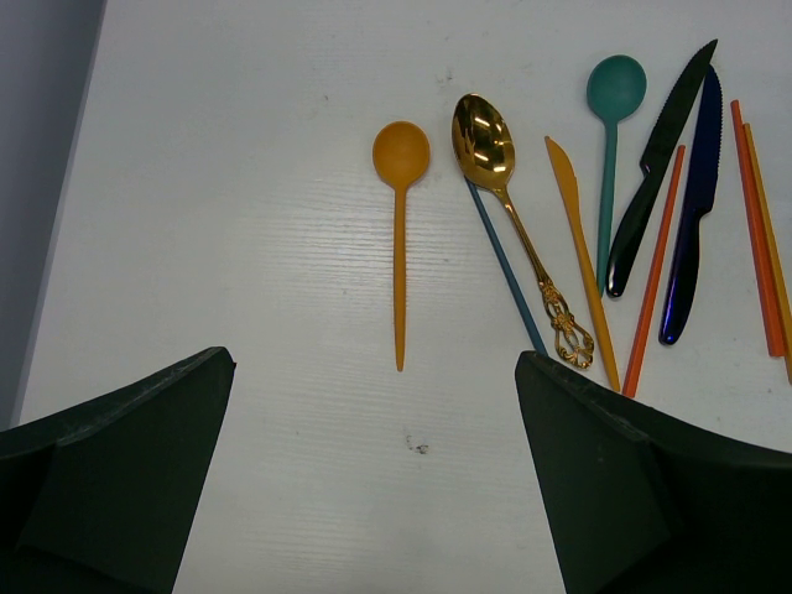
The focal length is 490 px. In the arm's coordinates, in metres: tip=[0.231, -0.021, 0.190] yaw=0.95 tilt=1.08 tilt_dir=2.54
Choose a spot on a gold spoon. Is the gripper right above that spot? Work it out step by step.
Gold spoon: at (479, 133)
Where the gripper would land: (394, 383)
Gap right in the picture ~ 0.059 m
Gap up in the picture ~ 0.169 m
Picture right, in the arm's axes = (cos(yaw), sin(yaw)) = (cos(0.95), sin(0.95)) = (0.582, 0.813)
Picture up, in the arm's axes = (-sin(yaw), cos(yaw)) = (-0.813, 0.582)
Move = gap right * picture right + gap up * picture up = 0.059 * (0.582, 0.813) + 0.169 * (-0.813, 0.582) = (-0.103, 0.146) m
Target = tip + move = (0.231, -0.021) + (-0.103, 0.146) = (0.128, 0.125) m
Distance to move = sqrt((-0.103)**2 + 0.146**2) = 0.179 m
Lined up (within 0.02 m)? 0.179 >= 0.02, so no
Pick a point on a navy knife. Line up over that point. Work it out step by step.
Navy knife: at (705, 155)
Where the gripper would land: (394, 383)
Gap right in the picture ~ 0.224 m
Gap up in the picture ~ 0.161 m
Picture right, in the arm's axes = (cos(yaw), sin(yaw)) = (cos(0.95), sin(0.95)) = (0.582, 0.813)
Picture up, in the arm's axes = (-sin(yaw), cos(yaw)) = (-0.813, 0.582)
Move = gap right * picture right + gap up * picture up = 0.224 * (0.582, 0.813) + 0.161 * (-0.813, 0.582) = (-0.001, 0.276) m
Target = tip + move = (0.231, -0.021) + (-0.001, 0.276) = (0.230, 0.255) m
Distance to move = sqrt((-0.001)**2 + 0.276**2) = 0.276 m
Lined up before moving (within 0.02 m)? 0.276 >= 0.02, so no
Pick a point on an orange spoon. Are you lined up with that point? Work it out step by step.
Orange spoon: at (400, 155)
Where the gripper would land: (394, 383)
Gap right in the picture ~ 0.004 m
Gap up in the picture ~ 0.160 m
Picture right, in the arm's axes = (cos(yaw), sin(yaw)) = (cos(0.95), sin(0.95)) = (0.582, 0.813)
Picture up, in the arm's axes = (-sin(yaw), cos(yaw)) = (-0.813, 0.582)
Move = gap right * picture right + gap up * picture up = 0.004 * (0.582, 0.813) + 0.160 * (-0.813, 0.582) = (-0.128, 0.096) m
Target = tip + move = (0.231, -0.021) + (-0.128, 0.096) = (0.103, 0.075) m
Distance to move = sqrt((-0.128)**2 + 0.096**2) = 0.160 m
Lined up (within 0.02 m)? 0.160 >= 0.02, so no
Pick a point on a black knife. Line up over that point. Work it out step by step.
Black knife: at (656, 157)
Where the gripper would land: (394, 383)
Gap right in the picture ~ 0.188 m
Gap up in the picture ~ 0.159 m
Picture right, in the arm's axes = (cos(yaw), sin(yaw)) = (cos(0.95), sin(0.95)) = (0.582, 0.813)
Picture up, in the arm's axes = (-sin(yaw), cos(yaw)) = (-0.813, 0.582)
Move = gap right * picture right + gap up * picture up = 0.188 * (0.582, 0.813) + 0.159 * (-0.813, 0.582) = (-0.020, 0.245) m
Target = tip + move = (0.231, -0.021) + (-0.020, 0.245) = (0.211, 0.224) m
Distance to move = sqrt((-0.020)**2 + 0.245**2) = 0.246 m
Lined up before moving (within 0.02 m)? 0.246 >= 0.02, so no
